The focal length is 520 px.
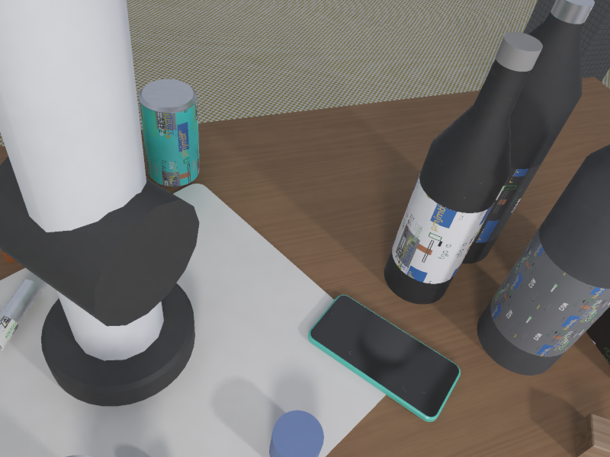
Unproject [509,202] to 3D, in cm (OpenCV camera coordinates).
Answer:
(22.4, -2.8, 57.3)

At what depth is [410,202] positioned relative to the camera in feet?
1.756

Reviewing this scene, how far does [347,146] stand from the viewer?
77.6cm

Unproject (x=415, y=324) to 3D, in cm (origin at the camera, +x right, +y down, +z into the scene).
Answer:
(12.1, 10.6, 57.6)

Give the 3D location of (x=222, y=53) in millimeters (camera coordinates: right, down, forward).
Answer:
(-424, -897, 2681)

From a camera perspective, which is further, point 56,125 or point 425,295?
point 425,295

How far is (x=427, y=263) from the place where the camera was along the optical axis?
544mm

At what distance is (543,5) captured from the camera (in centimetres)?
215.5

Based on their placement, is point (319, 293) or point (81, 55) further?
point (319, 293)

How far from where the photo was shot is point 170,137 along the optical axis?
61.2cm

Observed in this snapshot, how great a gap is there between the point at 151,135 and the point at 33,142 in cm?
33.1

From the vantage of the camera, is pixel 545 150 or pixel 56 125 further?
pixel 545 150

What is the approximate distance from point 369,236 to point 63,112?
440mm

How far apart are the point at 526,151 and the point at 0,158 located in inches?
24.80

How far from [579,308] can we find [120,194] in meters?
0.392

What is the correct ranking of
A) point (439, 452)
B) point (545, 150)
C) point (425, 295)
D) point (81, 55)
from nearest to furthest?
point (81, 55), point (439, 452), point (545, 150), point (425, 295)

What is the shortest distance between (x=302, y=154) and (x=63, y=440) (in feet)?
1.526

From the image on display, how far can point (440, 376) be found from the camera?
525 millimetres

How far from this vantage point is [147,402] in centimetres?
48.0

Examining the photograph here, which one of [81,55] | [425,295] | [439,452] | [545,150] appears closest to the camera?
[81,55]

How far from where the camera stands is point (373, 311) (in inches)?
22.42

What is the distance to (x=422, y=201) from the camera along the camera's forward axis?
50.7cm

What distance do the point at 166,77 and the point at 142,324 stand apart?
2.240 metres
